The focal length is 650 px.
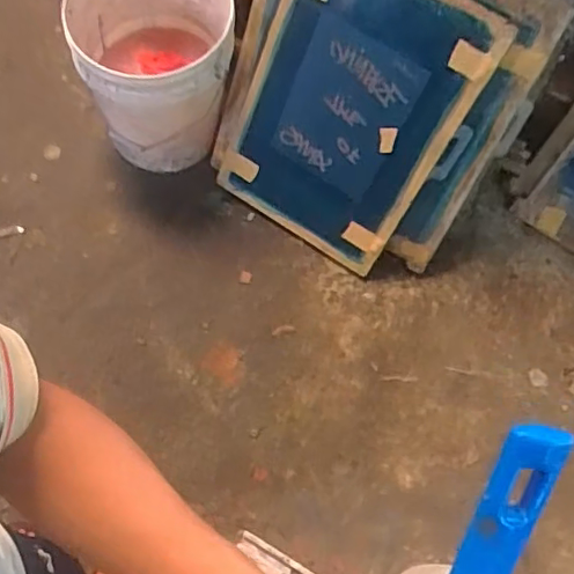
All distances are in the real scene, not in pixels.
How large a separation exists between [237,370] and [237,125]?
0.56 meters

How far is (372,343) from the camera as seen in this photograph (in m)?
1.45

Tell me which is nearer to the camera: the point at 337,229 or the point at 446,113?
the point at 446,113

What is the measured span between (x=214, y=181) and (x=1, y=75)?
0.59m

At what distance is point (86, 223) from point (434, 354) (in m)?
0.85

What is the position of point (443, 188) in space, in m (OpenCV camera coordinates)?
(0.321, -0.201, 1.394)

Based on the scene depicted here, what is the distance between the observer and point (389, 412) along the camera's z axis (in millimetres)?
1387

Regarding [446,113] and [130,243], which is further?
[130,243]

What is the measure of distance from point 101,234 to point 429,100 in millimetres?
757

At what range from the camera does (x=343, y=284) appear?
148.6 centimetres

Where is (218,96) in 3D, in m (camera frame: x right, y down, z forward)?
(-0.149, -0.400, 1.418)

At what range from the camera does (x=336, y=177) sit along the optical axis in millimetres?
1431

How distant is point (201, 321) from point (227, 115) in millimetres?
479

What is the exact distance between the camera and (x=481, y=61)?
1.20 m

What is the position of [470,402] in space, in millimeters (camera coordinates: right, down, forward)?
(401, 255, 1437)

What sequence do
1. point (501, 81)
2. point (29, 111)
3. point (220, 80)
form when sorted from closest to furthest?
1. point (501, 81)
2. point (220, 80)
3. point (29, 111)

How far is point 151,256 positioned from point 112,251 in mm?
87

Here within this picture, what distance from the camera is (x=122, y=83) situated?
1.24 meters

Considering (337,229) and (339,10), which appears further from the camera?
(337,229)

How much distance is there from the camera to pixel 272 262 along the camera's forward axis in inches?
58.89

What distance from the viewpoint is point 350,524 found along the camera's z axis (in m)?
1.31

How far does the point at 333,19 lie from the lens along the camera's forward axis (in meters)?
1.27

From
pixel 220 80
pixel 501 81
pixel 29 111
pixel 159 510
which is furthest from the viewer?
pixel 29 111
